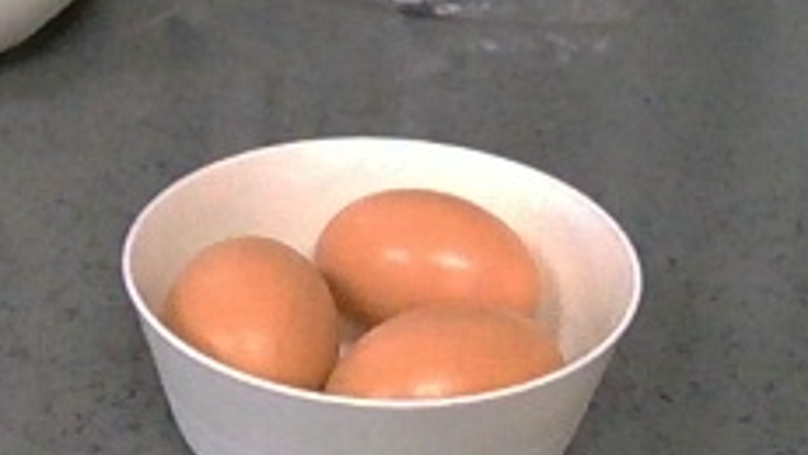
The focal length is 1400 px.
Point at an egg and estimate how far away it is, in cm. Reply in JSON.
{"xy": [250, 299], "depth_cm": 31.5}
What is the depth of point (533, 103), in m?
0.52
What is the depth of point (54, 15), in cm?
53.4
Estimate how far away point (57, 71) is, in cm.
53.9
